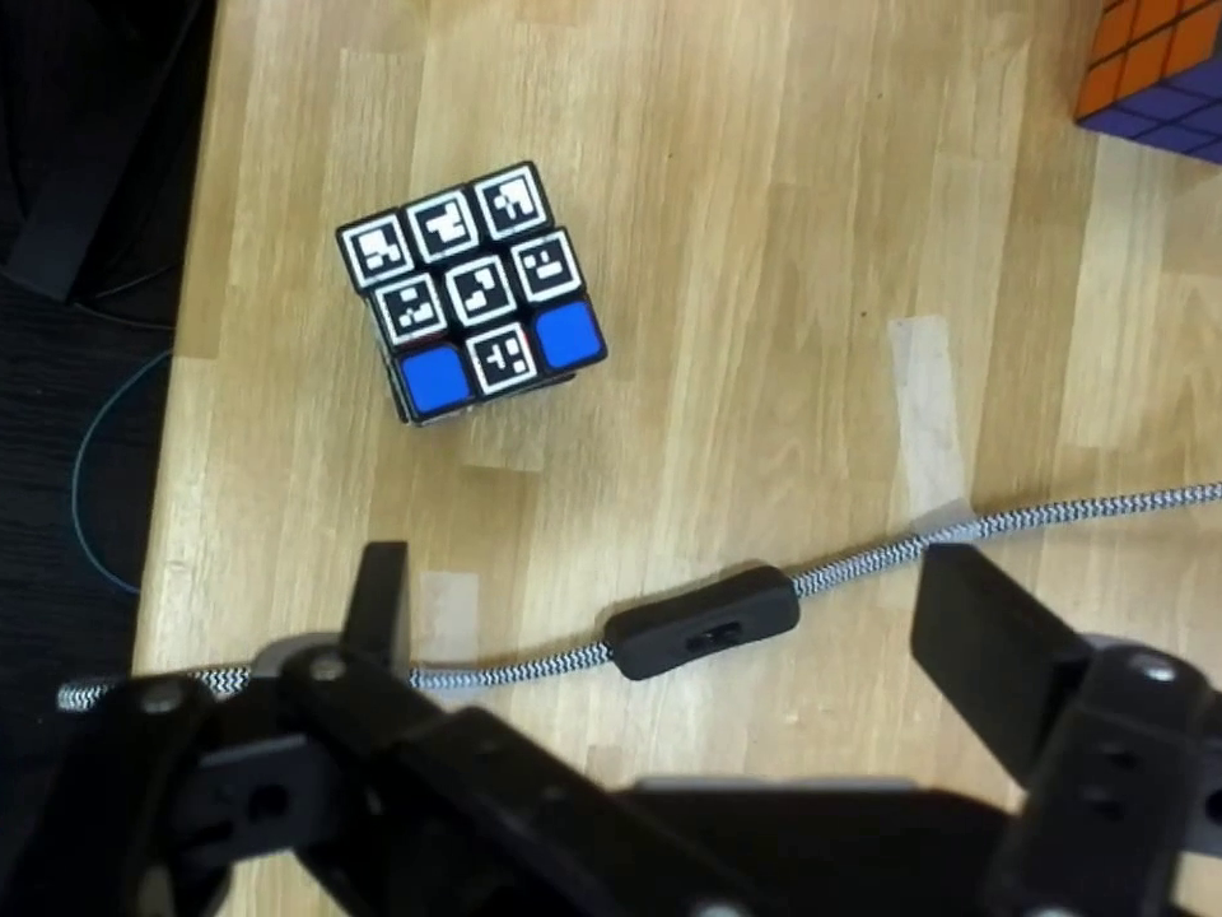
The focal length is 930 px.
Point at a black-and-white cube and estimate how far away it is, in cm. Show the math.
Pixel: (477, 282)
Edge pixels: (469, 261), (489, 320)
Size in the image = √((489 − 469)² + (320 − 261)²) = 62 px
Actual size ≈ 1.6 cm
Depth = focal length × actual size ÷ size in the image = 930 × 1.6 ÷ 62 = 24.0 cm
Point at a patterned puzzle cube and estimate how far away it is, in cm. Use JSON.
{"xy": [1197, 74], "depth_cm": 26.7}
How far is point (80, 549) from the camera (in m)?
1.013
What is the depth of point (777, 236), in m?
0.300
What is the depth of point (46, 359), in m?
1.009
